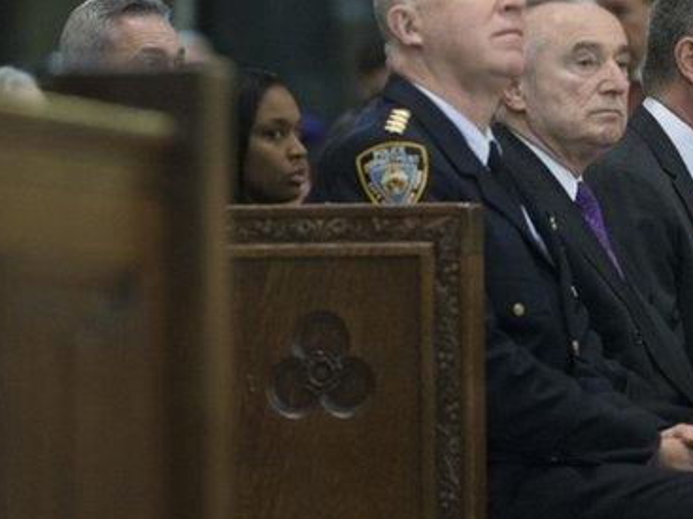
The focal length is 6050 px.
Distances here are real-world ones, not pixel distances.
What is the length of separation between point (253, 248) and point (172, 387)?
3.31 meters

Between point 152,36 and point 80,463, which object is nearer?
point 80,463

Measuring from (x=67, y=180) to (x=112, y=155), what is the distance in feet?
0.37

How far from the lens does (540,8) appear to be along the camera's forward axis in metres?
11.3

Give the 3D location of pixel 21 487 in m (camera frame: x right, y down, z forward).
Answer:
(-0.27, 0.19, 5.03)

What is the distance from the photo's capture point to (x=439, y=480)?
28.4 feet

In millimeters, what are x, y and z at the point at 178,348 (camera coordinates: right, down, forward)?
(-149, 79, 5360)

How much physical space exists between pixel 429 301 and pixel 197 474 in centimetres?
332

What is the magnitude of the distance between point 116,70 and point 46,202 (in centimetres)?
58

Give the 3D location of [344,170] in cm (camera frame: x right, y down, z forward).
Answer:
(0, -14, 939)

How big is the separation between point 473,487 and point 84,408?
138 inches

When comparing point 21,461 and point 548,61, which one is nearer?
point 21,461

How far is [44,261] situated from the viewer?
5064mm

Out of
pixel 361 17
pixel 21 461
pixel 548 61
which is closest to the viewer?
pixel 21 461

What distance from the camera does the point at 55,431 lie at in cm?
513

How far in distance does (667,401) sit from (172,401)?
15.8 feet

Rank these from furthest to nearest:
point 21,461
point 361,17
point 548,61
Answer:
point 361,17, point 548,61, point 21,461

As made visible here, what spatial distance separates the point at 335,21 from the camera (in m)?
21.7

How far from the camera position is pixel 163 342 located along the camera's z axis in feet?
17.6

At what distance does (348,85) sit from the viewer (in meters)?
21.4

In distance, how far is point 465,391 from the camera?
8.66 meters

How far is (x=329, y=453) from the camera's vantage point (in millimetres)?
8673
